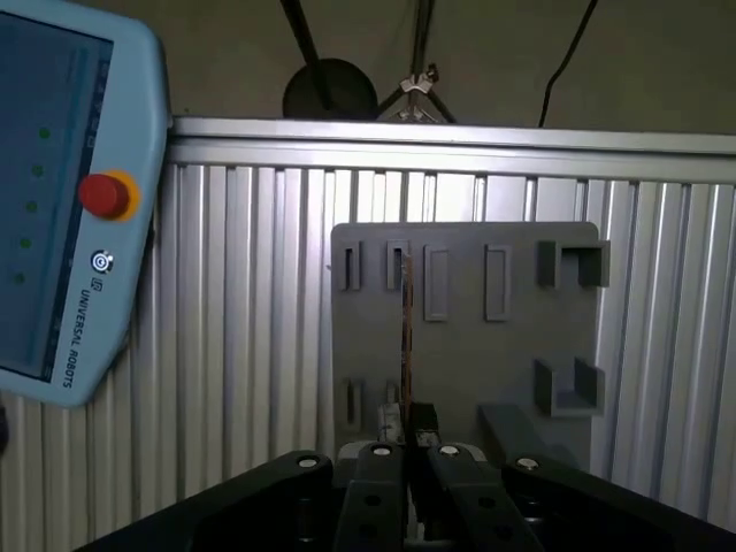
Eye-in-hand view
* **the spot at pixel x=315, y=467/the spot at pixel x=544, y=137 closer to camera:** spot at pixel x=315, y=467
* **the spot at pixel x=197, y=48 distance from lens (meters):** 1.139
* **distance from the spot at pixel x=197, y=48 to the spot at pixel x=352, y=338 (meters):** 1.087
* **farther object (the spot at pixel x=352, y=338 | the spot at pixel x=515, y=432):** spot at pixel x=352, y=338
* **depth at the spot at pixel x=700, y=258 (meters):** 0.352
